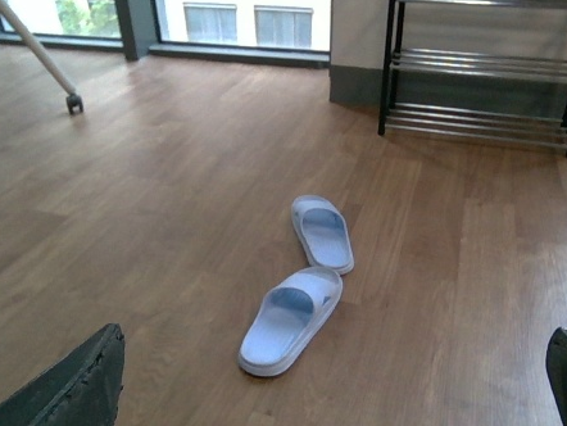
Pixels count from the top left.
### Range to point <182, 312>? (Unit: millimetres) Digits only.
845

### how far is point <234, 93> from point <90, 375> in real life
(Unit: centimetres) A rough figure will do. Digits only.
174

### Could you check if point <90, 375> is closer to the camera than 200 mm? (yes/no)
yes

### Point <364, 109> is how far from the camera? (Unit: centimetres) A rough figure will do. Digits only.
162

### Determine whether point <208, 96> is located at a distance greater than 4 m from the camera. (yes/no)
no

